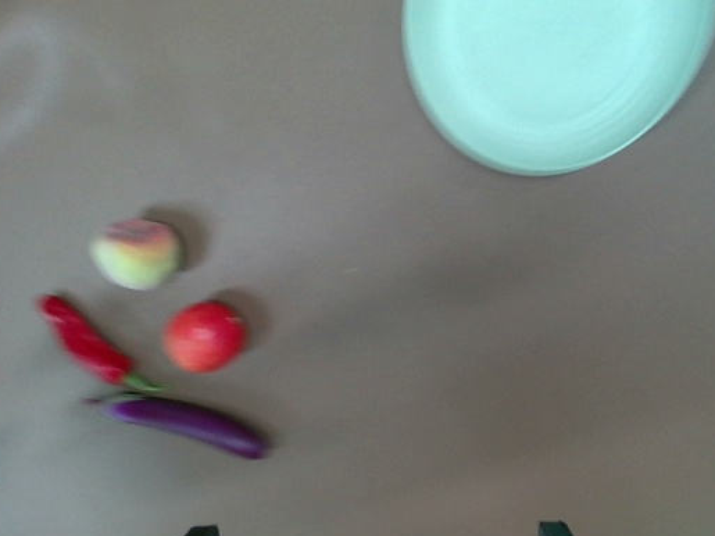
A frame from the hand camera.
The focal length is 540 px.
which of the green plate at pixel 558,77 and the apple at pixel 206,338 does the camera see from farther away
the apple

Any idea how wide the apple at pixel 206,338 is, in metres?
0.087 metres

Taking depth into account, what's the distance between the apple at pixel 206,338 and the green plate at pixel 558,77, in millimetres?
415 millimetres

